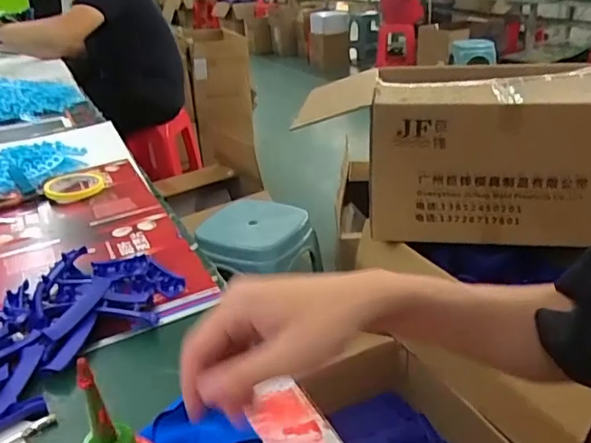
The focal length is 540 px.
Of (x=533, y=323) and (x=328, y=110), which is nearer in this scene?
(x=533, y=323)

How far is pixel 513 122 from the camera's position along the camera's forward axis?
1.109 meters

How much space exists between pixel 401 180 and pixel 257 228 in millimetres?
465

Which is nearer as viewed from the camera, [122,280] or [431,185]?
[122,280]

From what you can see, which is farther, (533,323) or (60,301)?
(60,301)

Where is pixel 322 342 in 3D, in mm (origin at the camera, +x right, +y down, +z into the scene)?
(17, 73, 323)

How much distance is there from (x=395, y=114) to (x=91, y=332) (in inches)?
29.81

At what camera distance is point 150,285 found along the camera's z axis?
66.4cm

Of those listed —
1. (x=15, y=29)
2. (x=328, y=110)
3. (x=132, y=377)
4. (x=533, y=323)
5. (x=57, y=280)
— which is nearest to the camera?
(x=533, y=323)

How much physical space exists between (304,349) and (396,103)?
0.903m

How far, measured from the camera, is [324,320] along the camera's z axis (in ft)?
1.058

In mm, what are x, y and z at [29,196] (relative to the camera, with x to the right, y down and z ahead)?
(-460, -43, 952)

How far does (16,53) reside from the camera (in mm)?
2142

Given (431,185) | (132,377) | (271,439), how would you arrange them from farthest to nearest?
(431,185)
(132,377)
(271,439)

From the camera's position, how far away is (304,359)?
0.323 meters

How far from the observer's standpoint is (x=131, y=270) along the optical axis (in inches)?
26.71

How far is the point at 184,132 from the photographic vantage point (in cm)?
261.4

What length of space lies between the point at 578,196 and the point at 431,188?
0.307 m

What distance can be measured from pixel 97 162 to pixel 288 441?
821 mm

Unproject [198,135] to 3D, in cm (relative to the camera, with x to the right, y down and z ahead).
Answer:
(-47.5, -42.3, 268.0)

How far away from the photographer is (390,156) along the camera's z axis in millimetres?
1159

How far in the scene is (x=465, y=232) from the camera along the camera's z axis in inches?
47.95

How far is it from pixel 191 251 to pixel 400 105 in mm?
571
